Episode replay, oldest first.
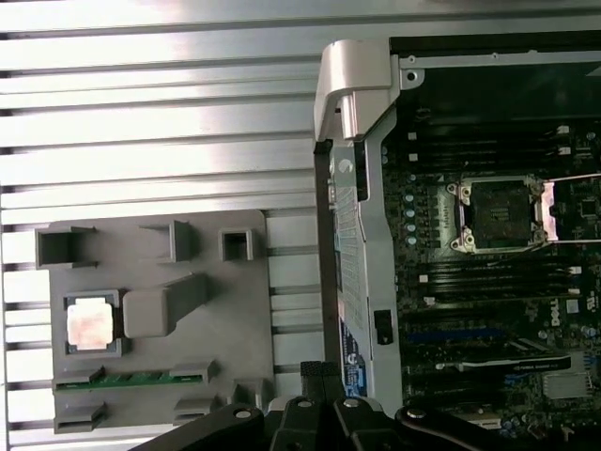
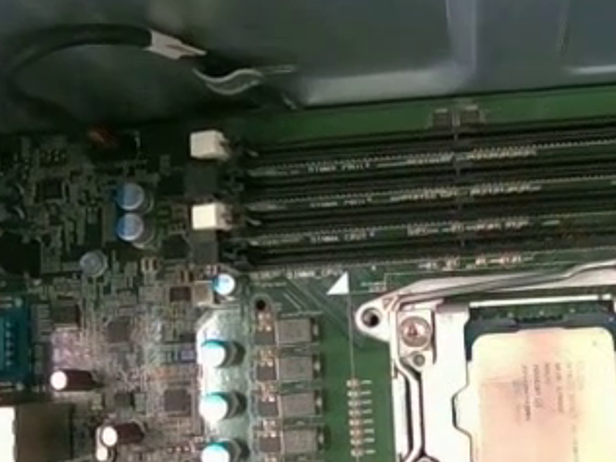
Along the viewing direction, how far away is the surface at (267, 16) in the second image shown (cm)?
The estimated depth of the surface at (267, 16) in the second image shown from the camera is 18.6 centimetres.
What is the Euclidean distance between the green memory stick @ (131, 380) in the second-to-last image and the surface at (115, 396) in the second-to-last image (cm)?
The green memory stick @ (131, 380) in the second-to-last image and the surface at (115, 396) in the second-to-last image are 3.7 centimetres apart.
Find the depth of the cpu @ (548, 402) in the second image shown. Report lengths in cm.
The camera depth at the cpu @ (548, 402) in the second image shown is 19.7 centimetres.
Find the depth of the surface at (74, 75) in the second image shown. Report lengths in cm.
Looking through the camera, the surface at (74, 75) in the second image shown is about 20.7 centimetres away.
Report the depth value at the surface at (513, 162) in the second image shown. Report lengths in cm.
The surface at (513, 162) in the second image shown lies at roughly 21.6 centimetres from the camera.
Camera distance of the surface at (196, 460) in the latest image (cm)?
The estimated depth of the surface at (196, 460) in the latest image from the camera is 22.3 centimetres.
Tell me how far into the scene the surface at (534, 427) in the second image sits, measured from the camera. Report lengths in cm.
The camera is separated from the surface at (534, 427) in the second image by 19.7 centimetres.
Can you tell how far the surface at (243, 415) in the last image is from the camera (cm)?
From the lens, the surface at (243, 415) in the last image is about 22.3 centimetres away.
